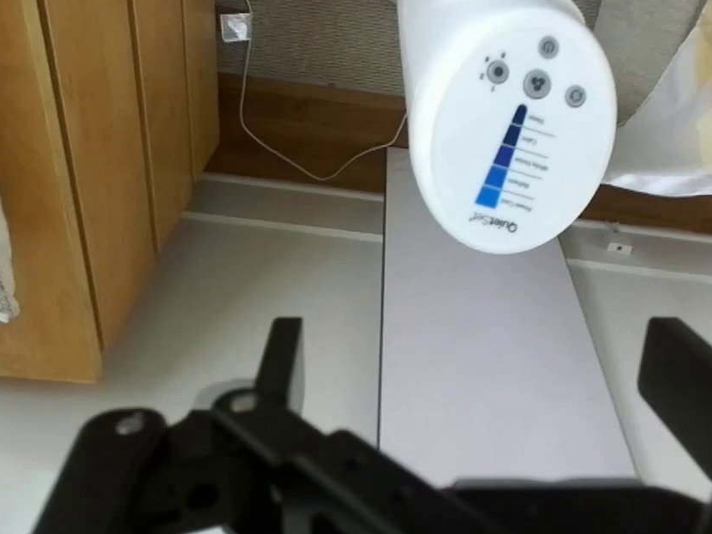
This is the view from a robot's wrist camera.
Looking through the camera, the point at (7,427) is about 80 centimeters away.
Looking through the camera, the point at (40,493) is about 73 centimeters away.
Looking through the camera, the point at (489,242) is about 37 centimeters away.
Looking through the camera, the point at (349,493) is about 8 centimeters away.
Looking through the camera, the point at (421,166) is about 37 centimeters away.
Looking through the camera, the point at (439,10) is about 42 centimeters away.
